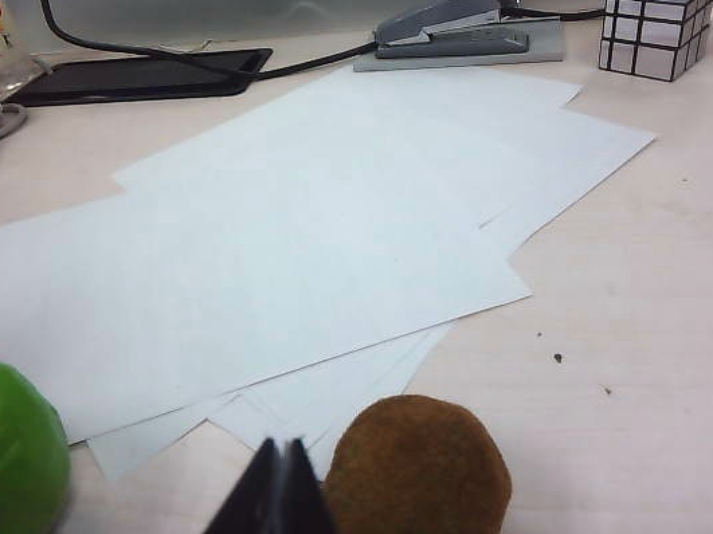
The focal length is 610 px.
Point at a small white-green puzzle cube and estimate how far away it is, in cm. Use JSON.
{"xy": [657, 16], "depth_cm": 43.5}
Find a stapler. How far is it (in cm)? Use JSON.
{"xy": [459, 30], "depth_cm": 54.2}
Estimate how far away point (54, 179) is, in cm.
47.4
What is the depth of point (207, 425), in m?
0.262
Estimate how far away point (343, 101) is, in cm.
51.2
